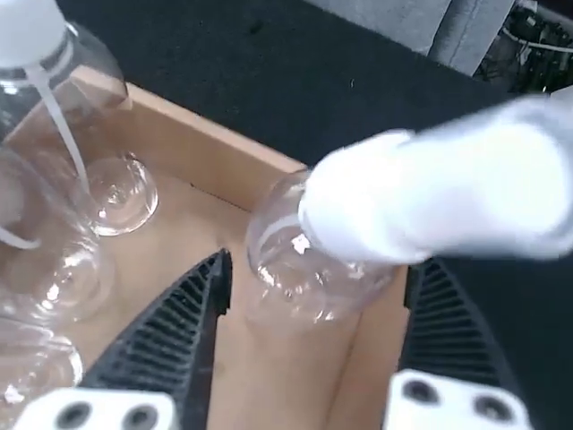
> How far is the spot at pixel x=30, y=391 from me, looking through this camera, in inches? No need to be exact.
That's 6 inches.
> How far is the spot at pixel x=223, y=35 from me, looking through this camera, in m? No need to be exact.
I'd say 0.23 metres.
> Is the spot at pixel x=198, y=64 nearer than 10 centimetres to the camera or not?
no
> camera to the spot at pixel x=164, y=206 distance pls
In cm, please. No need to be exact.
Roughly 19 centimetres from the viewpoint.
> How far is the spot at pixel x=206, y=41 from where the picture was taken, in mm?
230 millimetres or so.
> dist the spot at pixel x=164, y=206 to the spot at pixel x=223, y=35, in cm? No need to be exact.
Roughly 11 centimetres.
